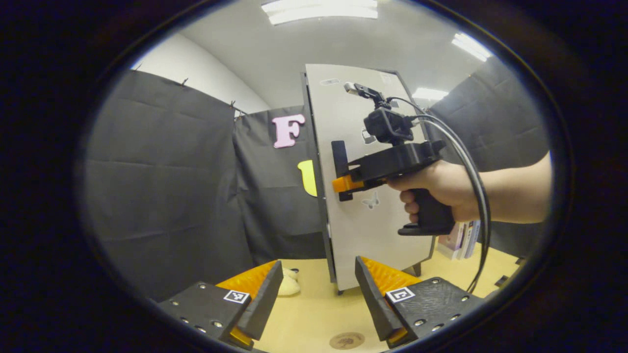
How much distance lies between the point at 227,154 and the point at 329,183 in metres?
0.949

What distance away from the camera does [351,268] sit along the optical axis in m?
0.418

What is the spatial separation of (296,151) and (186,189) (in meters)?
0.821

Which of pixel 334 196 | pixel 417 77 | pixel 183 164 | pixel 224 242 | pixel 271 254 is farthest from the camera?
pixel 417 77

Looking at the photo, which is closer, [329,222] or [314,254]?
[329,222]

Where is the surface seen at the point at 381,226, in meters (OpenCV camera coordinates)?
(0.211, 0.169, 0.432)

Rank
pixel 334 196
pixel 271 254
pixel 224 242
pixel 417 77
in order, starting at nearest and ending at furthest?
pixel 334 196 → pixel 224 242 → pixel 271 254 → pixel 417 77

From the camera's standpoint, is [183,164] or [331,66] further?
[183,164]

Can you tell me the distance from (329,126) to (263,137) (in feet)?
2.986

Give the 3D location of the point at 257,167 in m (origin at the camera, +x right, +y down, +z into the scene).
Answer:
(-0.413, -0.090, 1.096)

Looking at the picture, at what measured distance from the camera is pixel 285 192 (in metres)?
1.062

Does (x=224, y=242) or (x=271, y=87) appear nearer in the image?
(x=224, y=242)

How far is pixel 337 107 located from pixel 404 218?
1.508ft

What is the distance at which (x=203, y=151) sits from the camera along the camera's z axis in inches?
32.33

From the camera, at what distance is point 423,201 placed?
0.185 metres

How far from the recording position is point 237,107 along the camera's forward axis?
1.267 m

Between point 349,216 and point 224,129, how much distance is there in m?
1.166

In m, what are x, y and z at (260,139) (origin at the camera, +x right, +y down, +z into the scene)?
(-0.430, -0.350, 1.179)

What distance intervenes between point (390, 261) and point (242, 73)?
2.934 metres

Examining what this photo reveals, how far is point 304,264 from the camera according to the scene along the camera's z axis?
31.79 inches

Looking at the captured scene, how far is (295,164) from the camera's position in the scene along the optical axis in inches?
44.50

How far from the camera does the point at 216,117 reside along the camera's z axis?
37.99 inches

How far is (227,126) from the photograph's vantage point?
1.089m
